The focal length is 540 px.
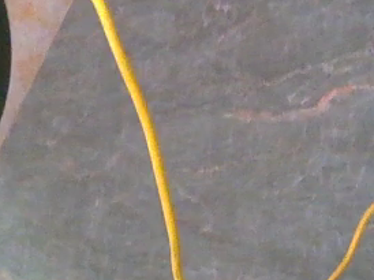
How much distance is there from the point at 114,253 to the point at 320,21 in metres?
0.28

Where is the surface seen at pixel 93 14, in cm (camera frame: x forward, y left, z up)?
(68.8, 11.9, 15.9)

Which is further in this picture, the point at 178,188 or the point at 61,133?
the point at 61,133

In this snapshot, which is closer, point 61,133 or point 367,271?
point 367,271

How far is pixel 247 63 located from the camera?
47.8cm

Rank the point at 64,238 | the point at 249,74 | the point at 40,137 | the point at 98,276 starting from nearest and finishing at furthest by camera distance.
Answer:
the point at 249,74 < the point at 98,276 < the point at 64,238 < the point at 40,137

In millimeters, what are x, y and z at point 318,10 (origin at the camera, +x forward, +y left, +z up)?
(447, -110, 108)

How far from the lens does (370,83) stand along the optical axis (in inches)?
15.33

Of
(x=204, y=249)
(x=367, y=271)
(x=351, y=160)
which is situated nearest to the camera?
(x=367, y=271)

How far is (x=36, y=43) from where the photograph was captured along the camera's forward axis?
31.75 inches

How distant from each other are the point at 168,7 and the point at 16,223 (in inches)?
12.16

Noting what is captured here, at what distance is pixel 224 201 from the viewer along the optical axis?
44.1 centimetres

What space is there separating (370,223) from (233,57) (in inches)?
8.19

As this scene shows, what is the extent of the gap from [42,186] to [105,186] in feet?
0.38

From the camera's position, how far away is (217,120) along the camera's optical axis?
0.48 metres

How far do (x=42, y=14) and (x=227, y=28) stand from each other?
0.39 metres

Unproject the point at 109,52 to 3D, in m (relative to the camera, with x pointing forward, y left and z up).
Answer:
(0.633, 0.090, 0.102)

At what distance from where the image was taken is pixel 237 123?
1.515 feet

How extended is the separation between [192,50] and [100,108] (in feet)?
0.45

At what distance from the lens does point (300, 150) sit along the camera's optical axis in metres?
0.41

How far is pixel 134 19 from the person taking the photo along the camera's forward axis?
0.62m

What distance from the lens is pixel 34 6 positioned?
0.79 metres

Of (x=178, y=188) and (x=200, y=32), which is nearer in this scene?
(x=178, y=188)
